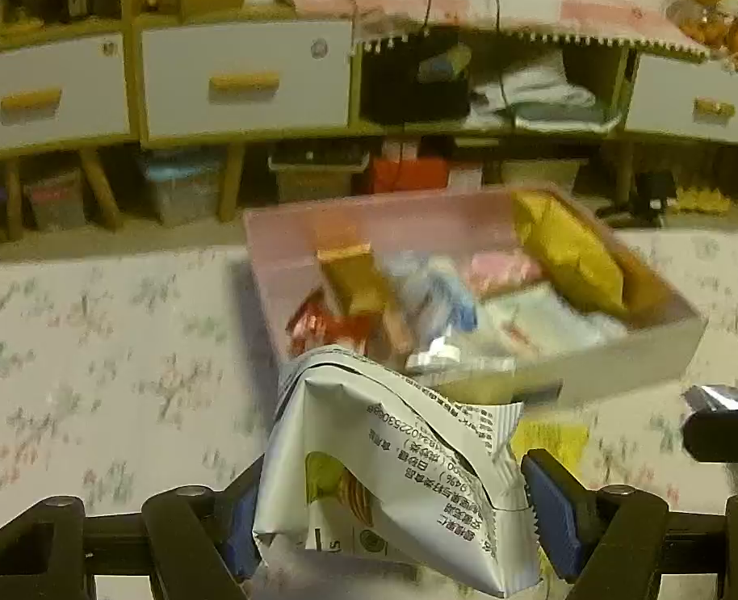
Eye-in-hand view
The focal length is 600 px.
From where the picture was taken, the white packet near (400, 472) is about 12.2 cm away.
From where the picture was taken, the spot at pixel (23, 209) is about 109.5 cm away.
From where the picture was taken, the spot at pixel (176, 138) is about 102.3 cm away.
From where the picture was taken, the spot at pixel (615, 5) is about 108.7 cm away.
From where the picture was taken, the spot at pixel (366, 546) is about 13.1 cm away.
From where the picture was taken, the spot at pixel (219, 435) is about 31.1 cm away.
